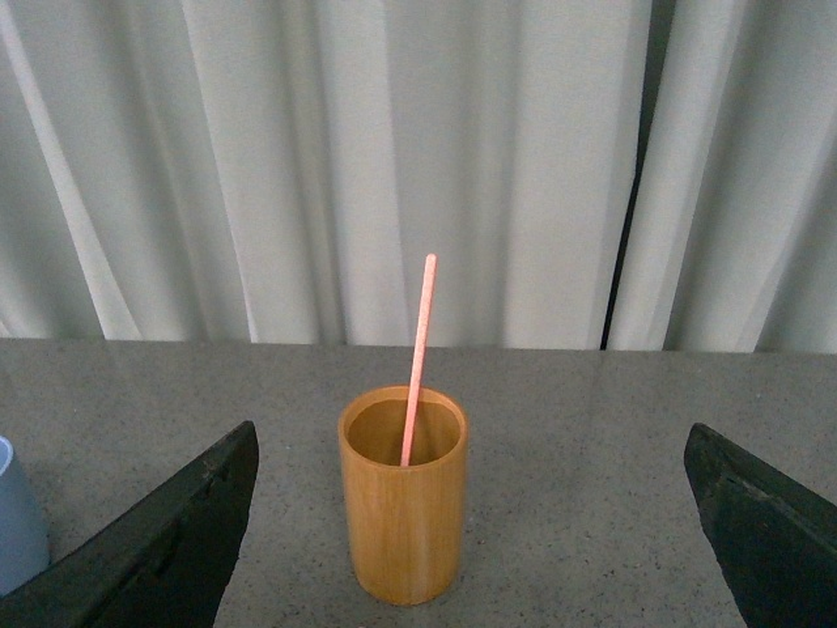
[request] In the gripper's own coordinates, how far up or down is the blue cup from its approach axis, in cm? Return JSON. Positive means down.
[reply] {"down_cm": 25.1}
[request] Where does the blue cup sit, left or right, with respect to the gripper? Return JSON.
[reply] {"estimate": "left"}
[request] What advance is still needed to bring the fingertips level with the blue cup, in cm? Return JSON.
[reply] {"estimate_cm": 15.9}
